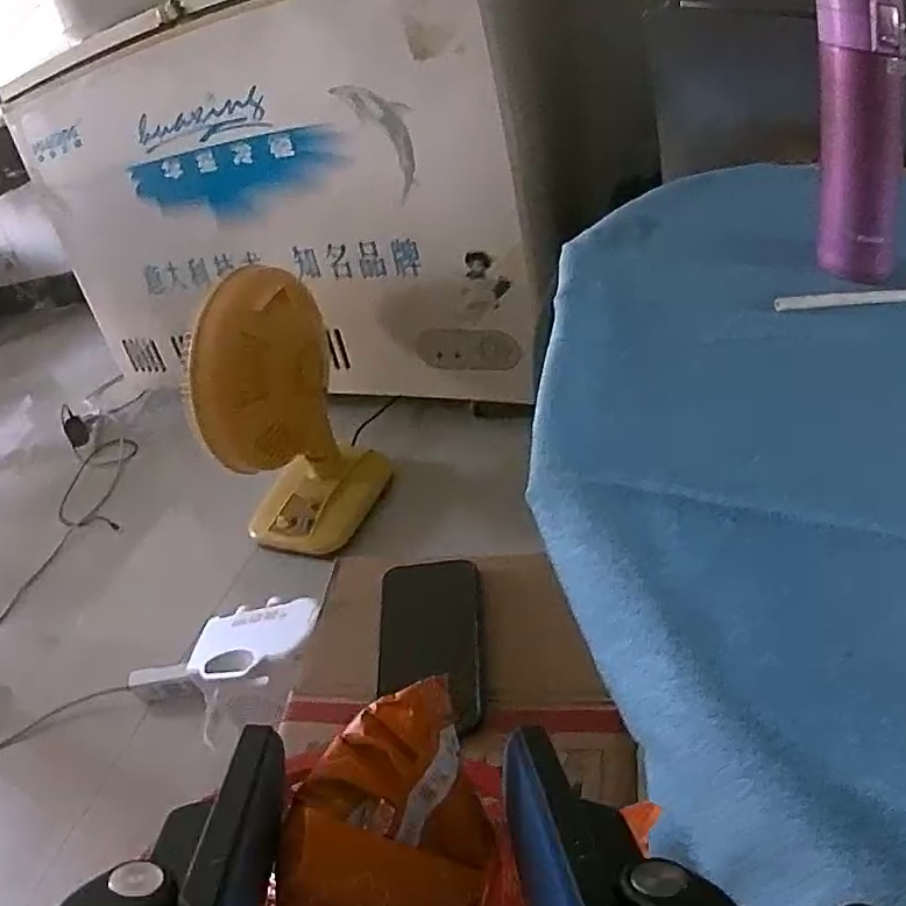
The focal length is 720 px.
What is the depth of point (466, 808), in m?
0.11
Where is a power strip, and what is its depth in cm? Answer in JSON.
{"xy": [249, 655], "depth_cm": 82.0}
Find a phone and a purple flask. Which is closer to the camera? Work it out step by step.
Phone: at (432, 637), depth ≈ 49.9 cm
Purple flask: at (861, 131), depth ≈ 33.2 cm
Comparison: 33.2 < 49.9
Closer to the camera: purple flask
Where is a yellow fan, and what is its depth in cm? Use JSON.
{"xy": [273, 416], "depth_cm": 111.0}
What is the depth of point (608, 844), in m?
0.08
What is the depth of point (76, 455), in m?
1.68
